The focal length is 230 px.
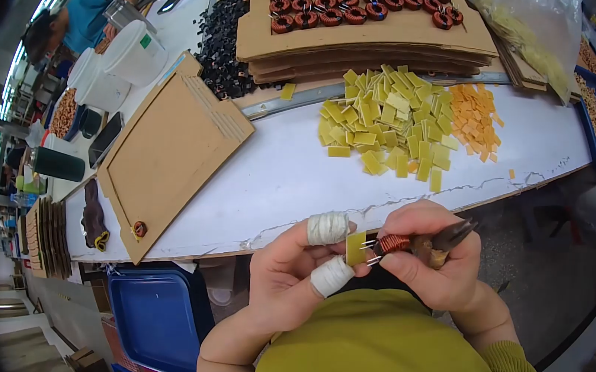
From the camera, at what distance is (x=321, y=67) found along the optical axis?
278 mm

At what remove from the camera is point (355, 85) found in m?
0.269

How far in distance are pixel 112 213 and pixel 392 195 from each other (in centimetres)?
52.1

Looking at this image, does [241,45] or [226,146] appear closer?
[241,45]

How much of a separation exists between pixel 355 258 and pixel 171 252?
0.312 meters

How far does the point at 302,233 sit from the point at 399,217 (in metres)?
0.066

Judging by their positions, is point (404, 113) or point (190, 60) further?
point (190, 60)

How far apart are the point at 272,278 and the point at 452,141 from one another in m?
0.284

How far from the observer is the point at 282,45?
0.228m

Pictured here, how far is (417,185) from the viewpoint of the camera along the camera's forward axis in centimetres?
26.6

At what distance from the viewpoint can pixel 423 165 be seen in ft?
0.864

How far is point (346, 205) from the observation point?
28.2 centimetres

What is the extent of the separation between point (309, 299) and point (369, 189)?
0.170 metres

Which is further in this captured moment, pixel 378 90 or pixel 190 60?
pixel 190 60

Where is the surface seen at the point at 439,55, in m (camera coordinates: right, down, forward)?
(0.182, -0.174, 0.219)

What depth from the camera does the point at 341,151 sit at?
0.285 metres

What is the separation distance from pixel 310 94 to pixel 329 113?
42 millimetres

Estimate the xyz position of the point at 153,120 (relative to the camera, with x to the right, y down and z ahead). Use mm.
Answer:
(-263, -121, 343)

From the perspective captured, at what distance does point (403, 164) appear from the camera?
0.270 metres

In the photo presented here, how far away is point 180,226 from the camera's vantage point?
0.328m

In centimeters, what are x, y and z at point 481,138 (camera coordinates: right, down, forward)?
(26.2, -7.1, 24.4)
